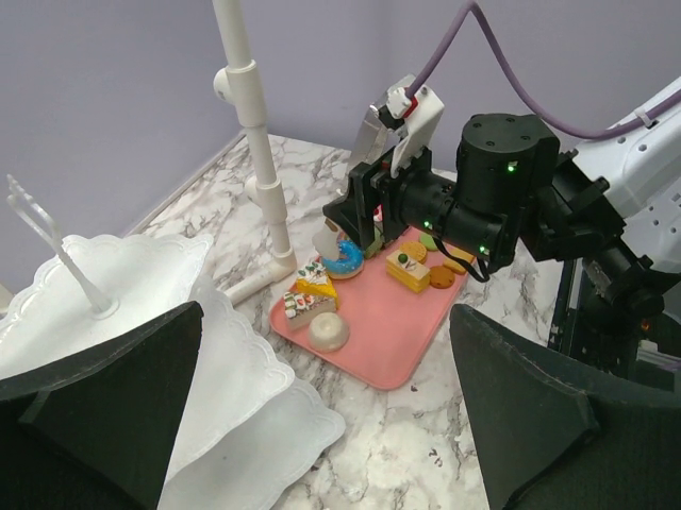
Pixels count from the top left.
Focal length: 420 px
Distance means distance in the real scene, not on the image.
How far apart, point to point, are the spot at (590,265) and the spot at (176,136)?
About 75.0 cm.
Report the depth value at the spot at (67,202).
About 66.1 cm.
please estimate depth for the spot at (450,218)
About 37.6 cm.
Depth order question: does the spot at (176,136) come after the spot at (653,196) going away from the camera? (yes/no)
Yes.
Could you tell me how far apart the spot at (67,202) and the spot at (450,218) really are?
About 61.2 cm.
